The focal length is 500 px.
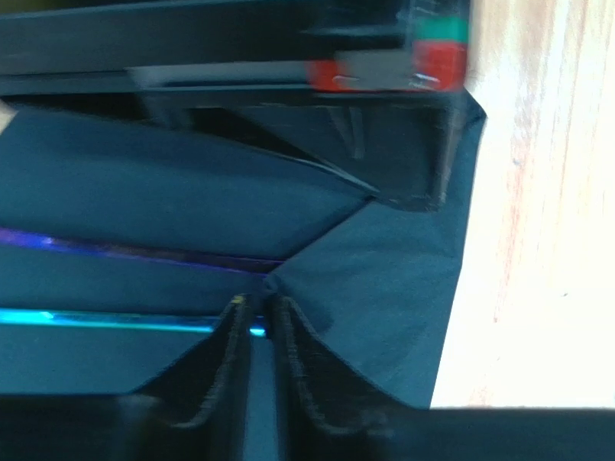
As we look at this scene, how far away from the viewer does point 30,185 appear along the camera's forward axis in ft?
0.518

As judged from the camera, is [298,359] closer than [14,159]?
Yes

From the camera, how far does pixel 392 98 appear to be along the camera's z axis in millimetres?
73

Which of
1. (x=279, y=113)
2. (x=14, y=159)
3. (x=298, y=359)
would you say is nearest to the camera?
(x=298, y=359)

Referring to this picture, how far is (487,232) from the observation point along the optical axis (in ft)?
0.541

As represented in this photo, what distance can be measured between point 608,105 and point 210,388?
149 millimetres

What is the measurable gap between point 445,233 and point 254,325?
6.9 cm

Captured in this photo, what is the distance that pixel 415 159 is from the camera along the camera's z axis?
125 millimetres

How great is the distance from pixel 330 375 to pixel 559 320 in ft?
0.376

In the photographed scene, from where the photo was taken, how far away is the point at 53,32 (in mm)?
66

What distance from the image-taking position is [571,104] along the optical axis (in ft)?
0.525

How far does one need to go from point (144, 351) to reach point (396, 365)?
8.7 cm

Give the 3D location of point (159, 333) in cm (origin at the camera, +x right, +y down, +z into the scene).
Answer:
(-5.1, 3.5, 16.6)

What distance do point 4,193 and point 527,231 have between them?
0.173 metres

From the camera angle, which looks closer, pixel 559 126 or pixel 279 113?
pixel 279 113

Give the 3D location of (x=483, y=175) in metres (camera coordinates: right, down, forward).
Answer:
(0.055, -0.017, 0.162)

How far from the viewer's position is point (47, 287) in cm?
16.2

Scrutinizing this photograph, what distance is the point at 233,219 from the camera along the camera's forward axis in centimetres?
16.1

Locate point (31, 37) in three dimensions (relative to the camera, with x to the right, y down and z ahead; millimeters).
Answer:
(-39, -27, 67)

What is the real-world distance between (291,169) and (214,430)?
10.9cm

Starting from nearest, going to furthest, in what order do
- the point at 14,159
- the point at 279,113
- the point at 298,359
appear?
the point at 298,359, the point at 279,113, the point at 14,159

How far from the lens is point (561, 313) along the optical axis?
0.555 feet
